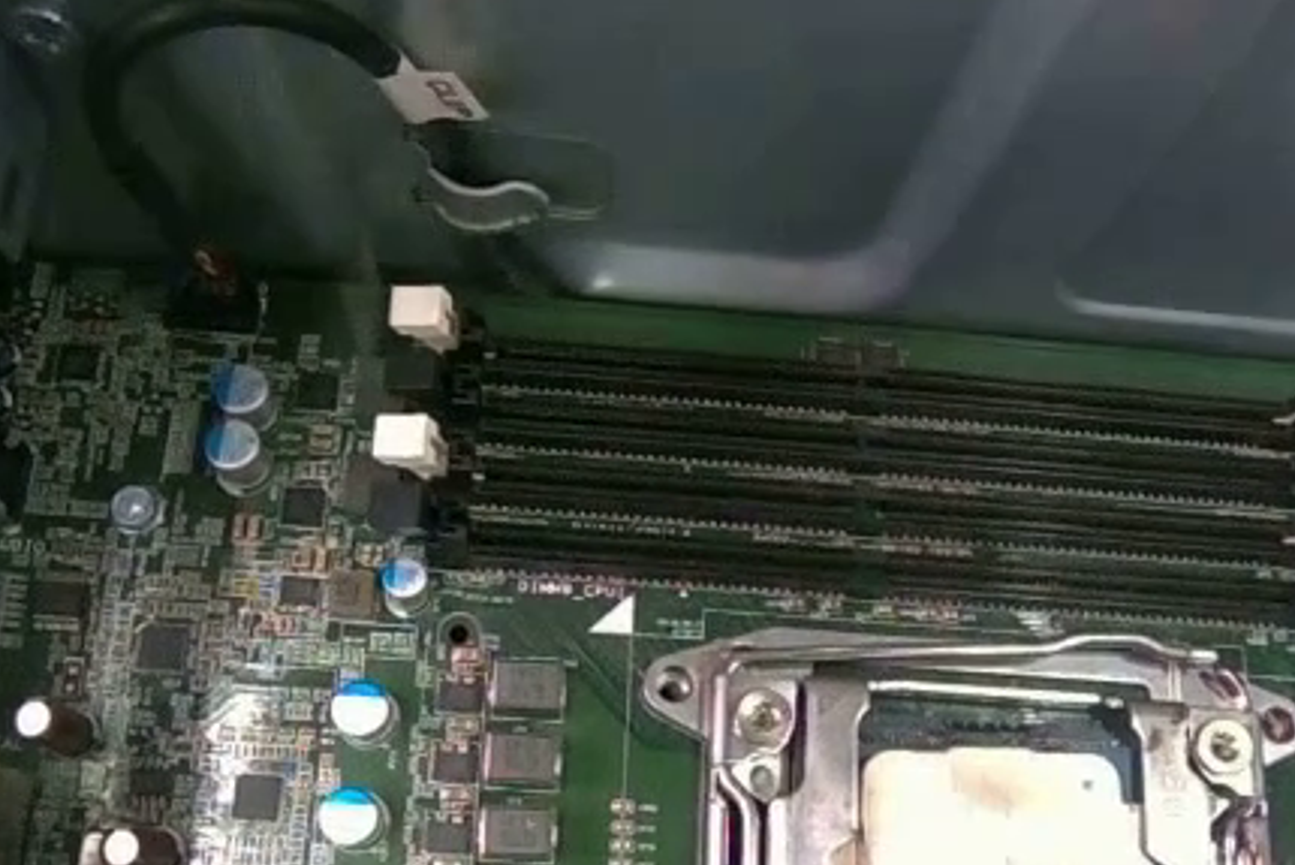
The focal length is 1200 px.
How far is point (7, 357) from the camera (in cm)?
18.5
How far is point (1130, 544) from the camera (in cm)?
19.0
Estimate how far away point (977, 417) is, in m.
0.194
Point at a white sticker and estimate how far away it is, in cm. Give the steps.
Pixel: (423, 94)
Edges: (387, 96), (471, 91)
Size in pixels = √((471 - 387)² + (96 - 91)²) = 84 px
True size ≈ 1.1 cm
Distance from the camera = focal length × true size / size in pixels = 1200 × 1.1 / 84 = 15.7 cm
